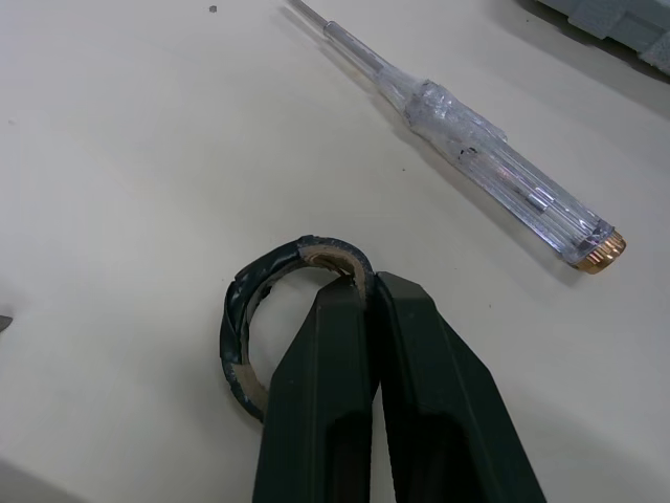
(1) How far off is the point at column 545, row 215 from whoever took this picture in mm? A rough figure will do.
Solution: 108 mm.
(2) Based on this photo, what's the distance between the point at column 545, row 403 and the point at column 276, row 24 in mm? A rough figure will do.
Solution: 139 mm.
(3) the depth at the point at column 489, row 127 in mm? A rough figure will do.
Solution: 113 mm.
